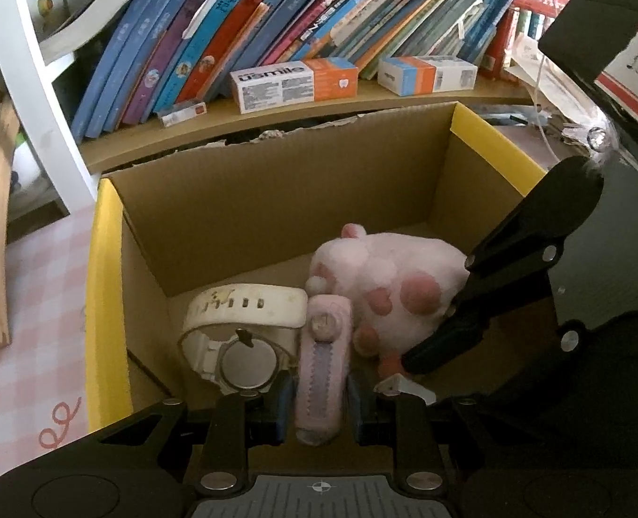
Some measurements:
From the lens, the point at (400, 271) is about 180 millimeters away.
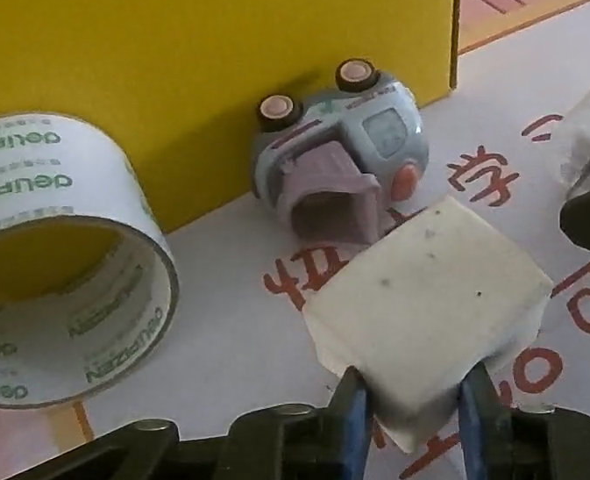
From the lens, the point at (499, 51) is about 275 millimeters away.
